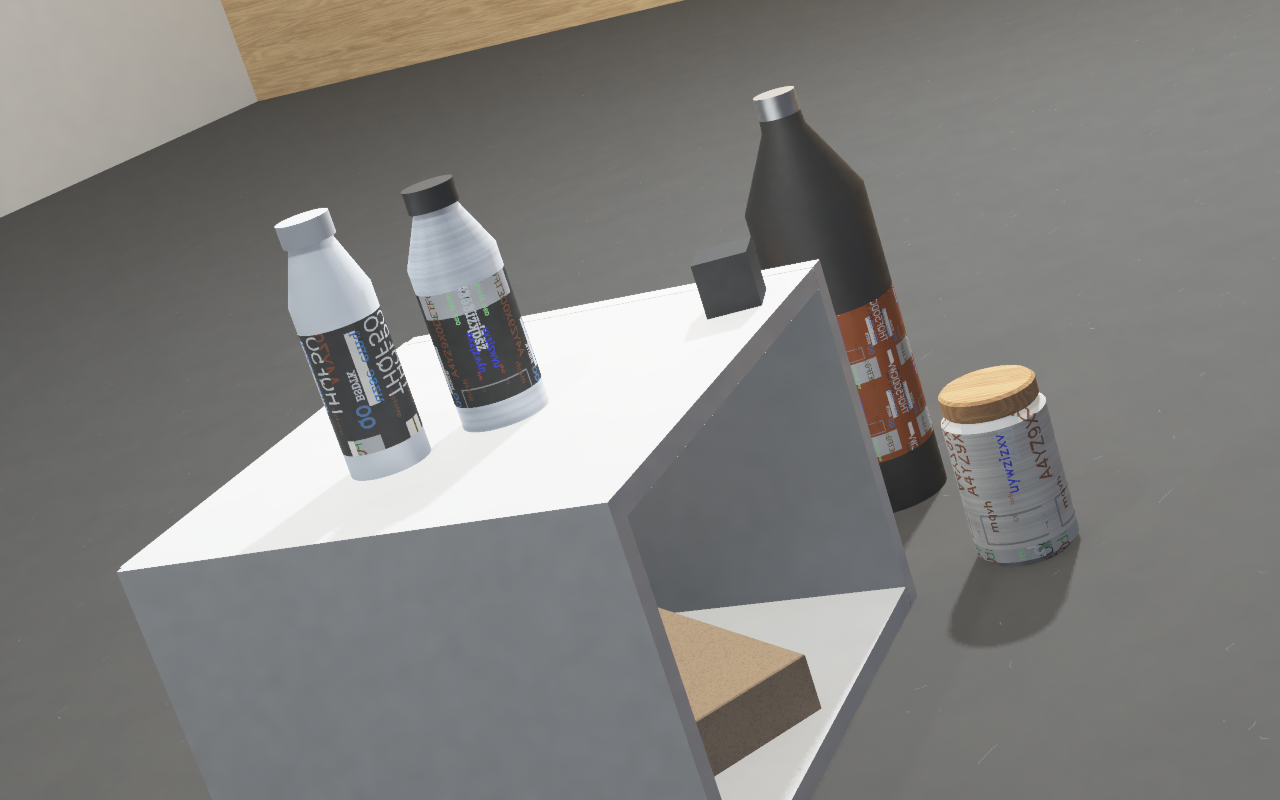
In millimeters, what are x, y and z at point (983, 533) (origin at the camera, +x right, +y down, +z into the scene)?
(224, 87, 1312)

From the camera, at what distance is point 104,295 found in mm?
3383

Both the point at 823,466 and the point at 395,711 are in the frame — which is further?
the point at 823,466

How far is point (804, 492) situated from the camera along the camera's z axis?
130.3cm

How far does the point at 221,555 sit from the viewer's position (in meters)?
1.06

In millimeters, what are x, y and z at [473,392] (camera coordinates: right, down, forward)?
(-92, -4, 1116)

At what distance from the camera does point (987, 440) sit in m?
1.28

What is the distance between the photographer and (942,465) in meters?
1.49

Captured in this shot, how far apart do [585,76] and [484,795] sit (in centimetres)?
315.7

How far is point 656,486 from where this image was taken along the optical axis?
4.403 feet

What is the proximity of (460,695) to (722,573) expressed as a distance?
0.35 meters

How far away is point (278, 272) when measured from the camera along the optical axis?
10.152ft

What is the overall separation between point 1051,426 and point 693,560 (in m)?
0.25

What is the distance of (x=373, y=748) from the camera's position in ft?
3.50

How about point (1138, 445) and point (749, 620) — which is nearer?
point (749, 620)

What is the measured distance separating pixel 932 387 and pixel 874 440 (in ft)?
0.85

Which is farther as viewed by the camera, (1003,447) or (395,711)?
(1003,447)

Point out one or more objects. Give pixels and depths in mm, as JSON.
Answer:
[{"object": "bottle", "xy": [470, 311], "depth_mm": 1100}]
